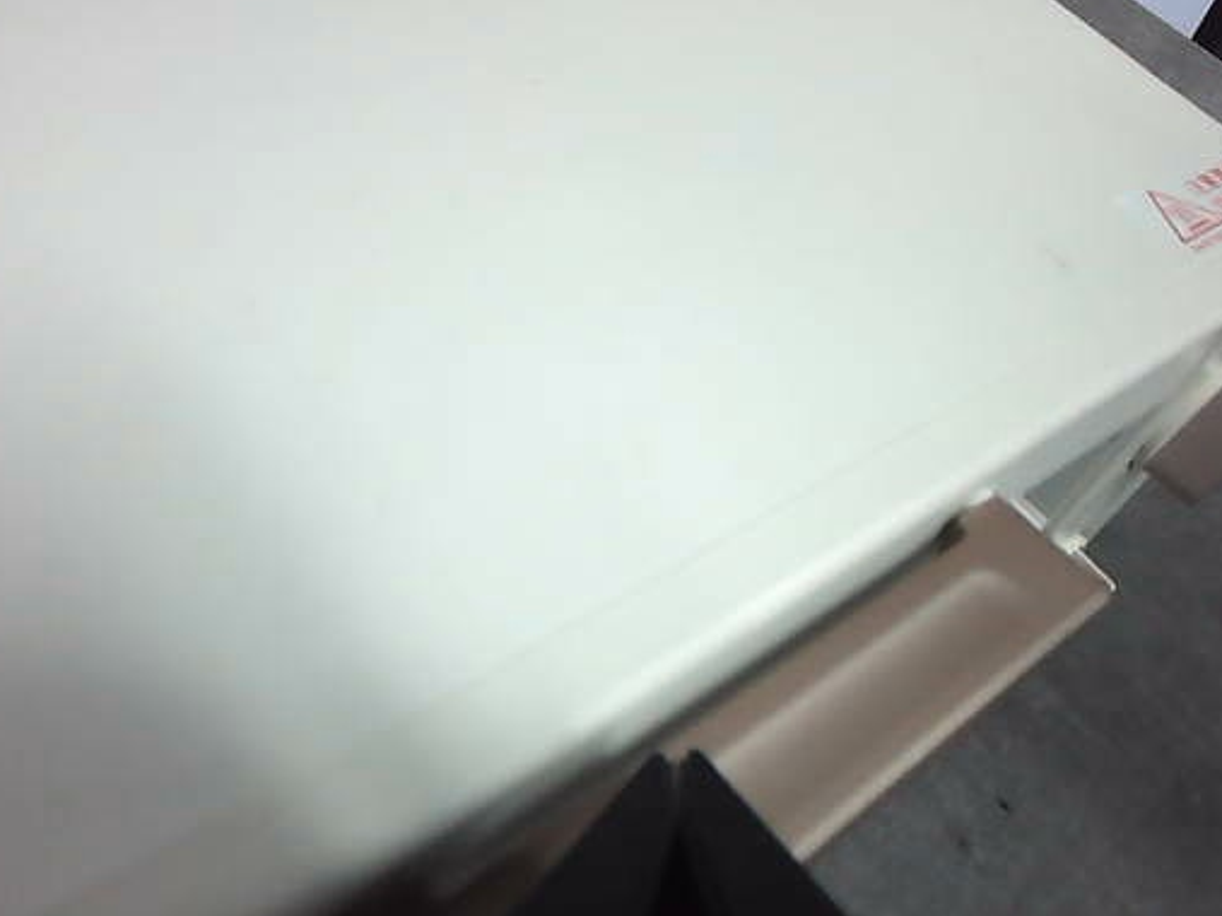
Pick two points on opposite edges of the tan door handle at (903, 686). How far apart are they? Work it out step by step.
Physical size ≈ 2.3 cm
Edge pixels: (852, 619), (943, 740)
Apparent size = √((943 - 852)² + (740 - 619)²) = 151 px
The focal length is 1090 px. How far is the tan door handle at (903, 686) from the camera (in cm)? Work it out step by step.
Distance from the camera = focal length · physical size / apparent size = 1090 · 2.3 / 151 = 16.6 cm
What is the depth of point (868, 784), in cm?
15.5
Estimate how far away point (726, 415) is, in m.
0.172
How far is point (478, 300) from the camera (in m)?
0.174
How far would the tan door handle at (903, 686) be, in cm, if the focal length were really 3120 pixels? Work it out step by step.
Distance from the camera = focal length · physical size / apparent size = 3120 · 2.3 / 151 = 47.5 cm
